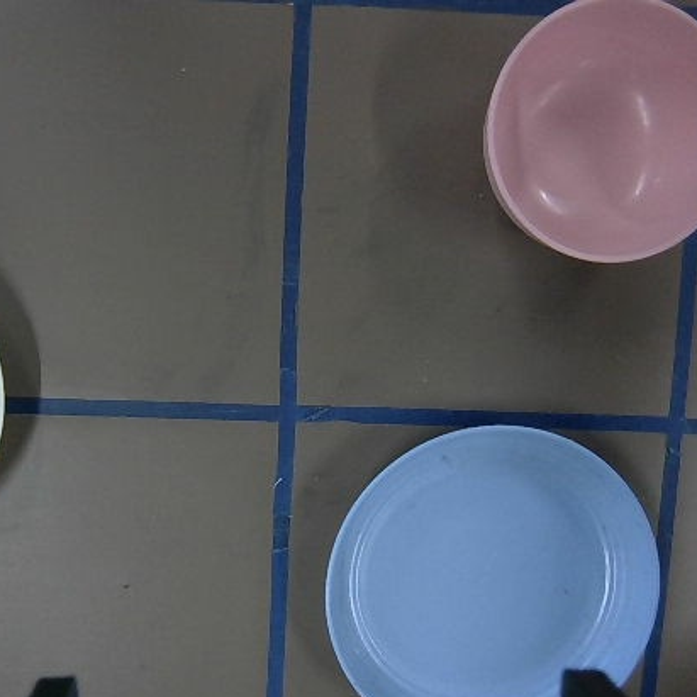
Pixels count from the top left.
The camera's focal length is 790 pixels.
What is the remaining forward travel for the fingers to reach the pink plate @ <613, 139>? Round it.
Approximately 12in.

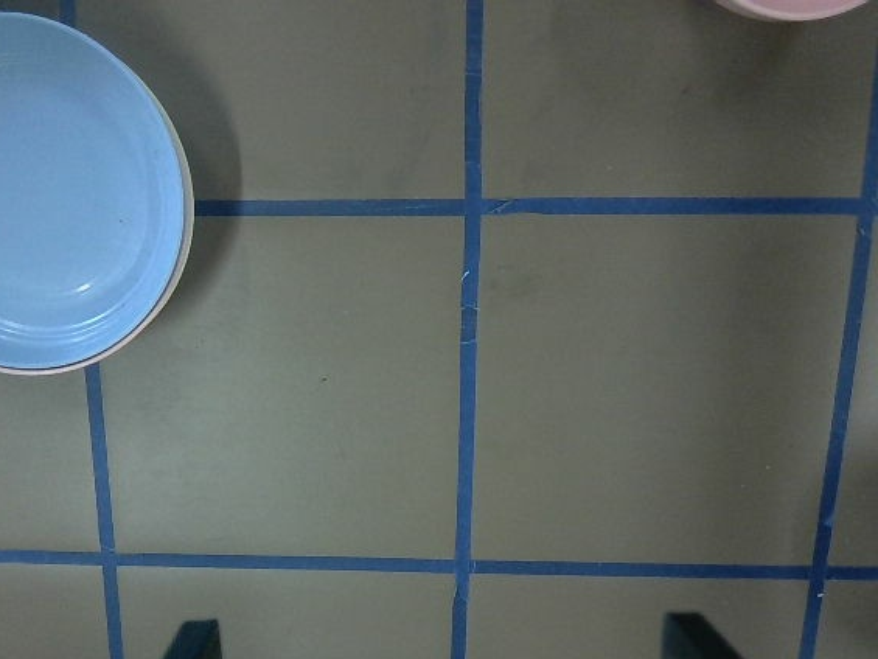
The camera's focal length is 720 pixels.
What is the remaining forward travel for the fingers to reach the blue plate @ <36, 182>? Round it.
Approximately 12in.

